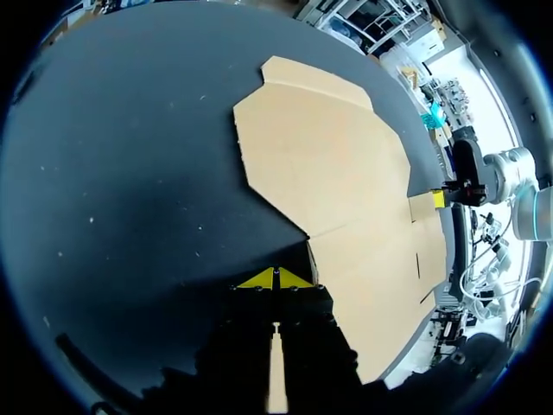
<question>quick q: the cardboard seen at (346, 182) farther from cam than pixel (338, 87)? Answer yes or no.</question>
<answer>no</answer>
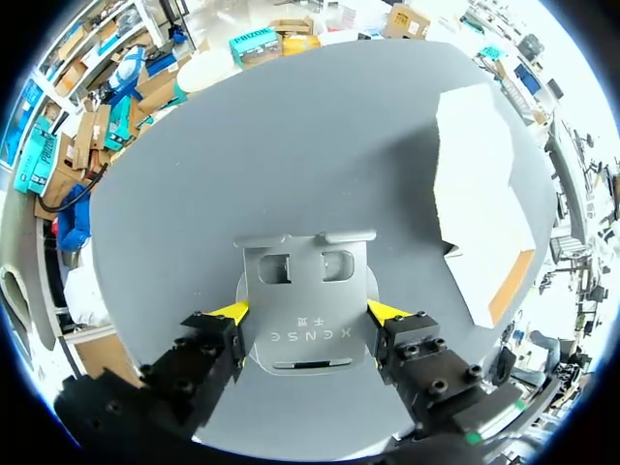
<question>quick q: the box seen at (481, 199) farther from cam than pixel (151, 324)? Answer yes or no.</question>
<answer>no</answer>
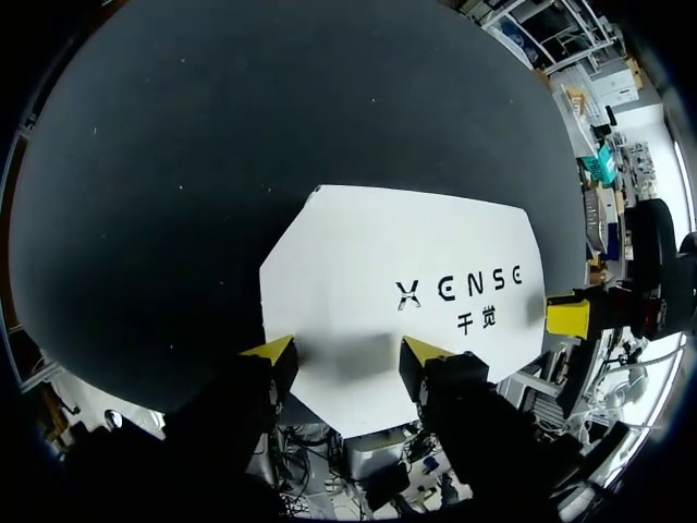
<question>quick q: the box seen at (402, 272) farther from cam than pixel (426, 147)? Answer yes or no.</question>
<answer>no</answer>
